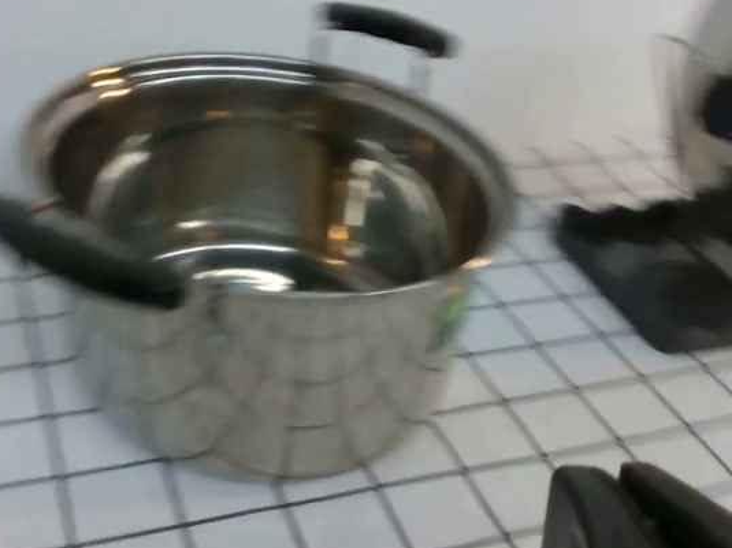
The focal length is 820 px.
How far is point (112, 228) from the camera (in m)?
0.469
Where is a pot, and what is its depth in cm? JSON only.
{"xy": [271, 227], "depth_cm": 53.5}
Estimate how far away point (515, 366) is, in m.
0.497
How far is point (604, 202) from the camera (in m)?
0.668
